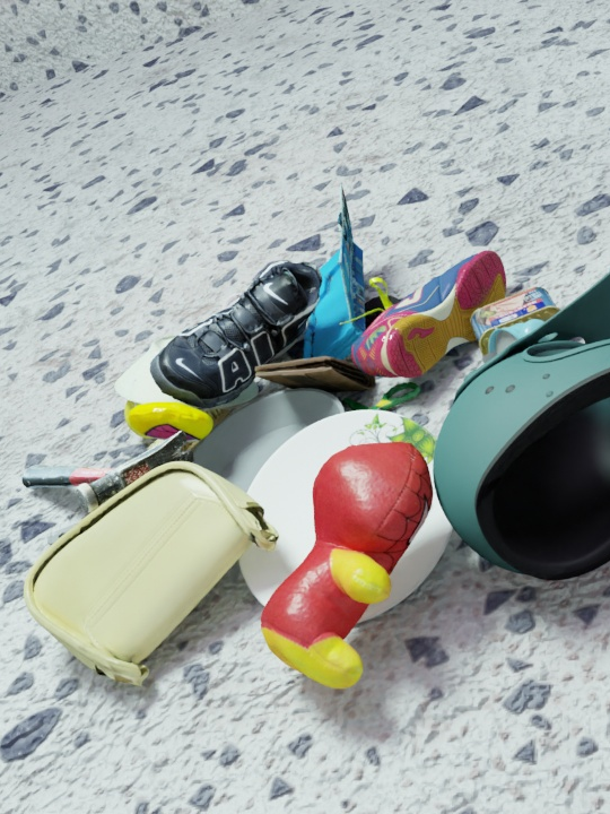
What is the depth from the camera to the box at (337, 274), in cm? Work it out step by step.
Opposite edges: (342, 194), (304, 357)
True size across the line of sight ≈ 21.3 cm
Size in pixels = √((342 - 304)² + (357 - 194)²) = 167 px
Focal length ≈ 1040 px
Distance from the camera = focal length · true size / size in pixels = 1040 · 21.3 / 167 = 132.6 cm
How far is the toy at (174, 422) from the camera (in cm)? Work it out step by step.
Opposite edges: (124, 418), (213, 421)
True size across the line of sight ≈ 10.0 cm
Size in pixels = √((213 - 124)² + (421 - 418)²) = 89 px
Distance from the camera = focal length · true size / size in pixels = 1040 · 10.0 / 89 = 116.9 cm
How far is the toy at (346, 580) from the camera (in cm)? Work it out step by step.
Opposite edges: (398, 442), (301, 674)
True size across the line of sight ≈ 21.3 cm
Size in pixels = √((398 - 301)² + (674 - 442)²) = 251 px
Distance from the camera = focal length · true size / size in pixels = 1040 · 21.3 / 251 = 88.3 cm
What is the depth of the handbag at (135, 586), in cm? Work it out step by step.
Opposite edges: (228, 480), (67, 649)
True size across the line of sight ≈ 22.8 cm
Size in pixels = √((228 - 67)² + (649 - 480)²) = 233 px
Distance from the camera = focal length · true size / size in pixels = 1040 · 22.8 / 233 = 101.8 cm
